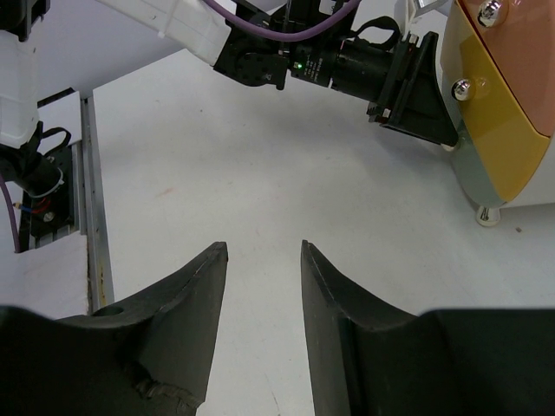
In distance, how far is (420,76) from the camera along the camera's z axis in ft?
1.17

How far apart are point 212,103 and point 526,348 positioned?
2.175 feet

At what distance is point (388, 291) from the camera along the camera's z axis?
37.7 centimetres

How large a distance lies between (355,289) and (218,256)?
5.9cm

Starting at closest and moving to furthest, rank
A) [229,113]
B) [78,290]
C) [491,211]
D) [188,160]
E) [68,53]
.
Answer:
[491,211] → [78,290] → [188,160] → [229,113] → [68,53]

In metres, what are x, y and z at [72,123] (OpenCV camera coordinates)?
(-0.431, -0.188, 0.705)

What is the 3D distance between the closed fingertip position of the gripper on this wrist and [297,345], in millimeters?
252

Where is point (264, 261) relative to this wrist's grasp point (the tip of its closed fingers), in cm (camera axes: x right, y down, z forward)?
(-1.1, 4.4, 28.2)

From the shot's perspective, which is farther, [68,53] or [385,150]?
[68,53]

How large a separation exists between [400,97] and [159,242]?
0.36 meters

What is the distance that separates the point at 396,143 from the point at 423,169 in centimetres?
6.0

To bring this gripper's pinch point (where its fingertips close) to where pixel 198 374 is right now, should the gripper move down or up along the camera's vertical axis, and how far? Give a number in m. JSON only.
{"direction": "down", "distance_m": 0.032}

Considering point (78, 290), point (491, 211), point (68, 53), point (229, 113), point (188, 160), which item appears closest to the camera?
point (491, 211)

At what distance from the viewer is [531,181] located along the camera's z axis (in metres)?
0.28

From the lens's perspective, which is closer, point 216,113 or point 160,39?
point 216,113

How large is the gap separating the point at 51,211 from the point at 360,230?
1.621ft

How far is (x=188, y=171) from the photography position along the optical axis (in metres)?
0.55

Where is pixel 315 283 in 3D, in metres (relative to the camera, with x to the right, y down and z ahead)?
(0.011, 0.021, 0.099)

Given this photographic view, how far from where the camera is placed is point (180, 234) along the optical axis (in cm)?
48.3

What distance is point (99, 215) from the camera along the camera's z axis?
547 mm

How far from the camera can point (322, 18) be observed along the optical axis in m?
0.34

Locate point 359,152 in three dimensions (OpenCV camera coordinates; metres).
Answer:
(0.119, -0.088, 0.497)

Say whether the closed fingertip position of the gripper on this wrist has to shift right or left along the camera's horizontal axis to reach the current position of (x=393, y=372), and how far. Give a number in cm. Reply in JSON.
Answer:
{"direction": "right", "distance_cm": 2.1}

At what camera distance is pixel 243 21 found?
34.1 centimetres

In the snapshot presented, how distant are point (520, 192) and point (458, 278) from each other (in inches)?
4.63

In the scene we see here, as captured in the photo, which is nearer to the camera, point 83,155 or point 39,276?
point 39,276

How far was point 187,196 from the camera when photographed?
0.52m
